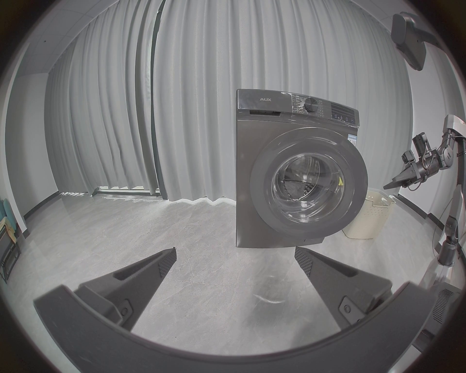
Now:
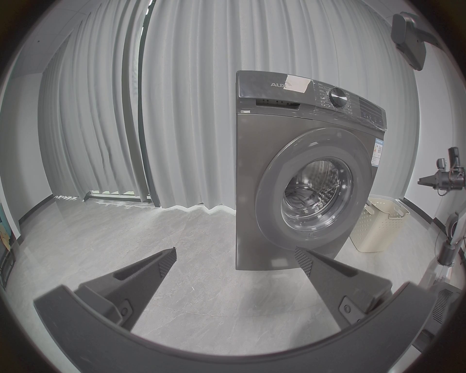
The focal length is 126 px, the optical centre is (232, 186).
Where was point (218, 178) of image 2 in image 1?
[220, 173]
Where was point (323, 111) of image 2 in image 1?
[299, 116]
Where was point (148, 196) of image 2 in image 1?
[157, 190]
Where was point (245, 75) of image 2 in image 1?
[242, 93]
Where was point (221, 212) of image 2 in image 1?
[223, 203]
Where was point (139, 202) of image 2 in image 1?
[148, 195]
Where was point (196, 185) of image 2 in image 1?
[202, 179]
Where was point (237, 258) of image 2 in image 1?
[237, 235]
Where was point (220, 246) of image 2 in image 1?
[222, 230]
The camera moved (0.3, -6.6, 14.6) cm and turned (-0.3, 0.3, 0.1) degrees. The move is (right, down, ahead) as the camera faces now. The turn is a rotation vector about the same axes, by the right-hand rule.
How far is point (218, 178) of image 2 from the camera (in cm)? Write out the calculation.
Same point in image 1: (220, 173)
Lens distortion: small
Without the rotation = (220, 173) rotated by (0.3, -0.3, -0.1) degrees = (219, 172)
Parallax in y = 172 - 178 = -6 px, too small to triangulate
Depth ≈ 101.9 cm
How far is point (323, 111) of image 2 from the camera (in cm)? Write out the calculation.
Same point in image 1: (299, 116)
Lens distortion: too large to triangulate
Depth ≈ 27.3 cm
